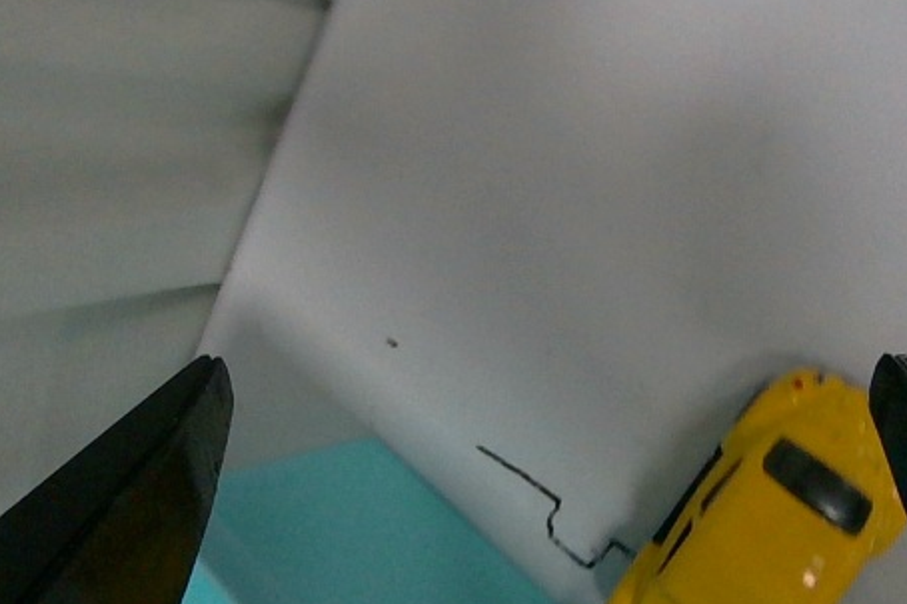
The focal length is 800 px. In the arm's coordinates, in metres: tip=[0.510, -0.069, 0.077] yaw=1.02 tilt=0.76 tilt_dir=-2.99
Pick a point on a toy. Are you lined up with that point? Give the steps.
Toy: at (756, 523)
Spot straight below the gripper: (764, 284)
Offset right in the image ≈ 0.006 m
Offset up in the image ≈ -0.056 m
Image right, in the arm's axes = (cos(yaw), sin(yaw)) = (cos(1.02), sin(1.02)) = (0.523, 0.852)
Image up, in the arm's axes = (-sin(yaw), cos(yaw)) = (-0.852, 0.523)
Move = offset right · image right + offset up · image up = 0.006 · (0.523, 0.852) + (-0.056) · (-0.852, 0.523) = (0.051, -0.024) m
New position = tip + move = (0.510, -0.069) + (0.051, -0.024) = (0.561, -0.093) m
Distance to move = √(0.051² + (-0.024)²) = 0.056 m
Lined up (within 0.02 m)? 0.056 ≥ 0.02, so no
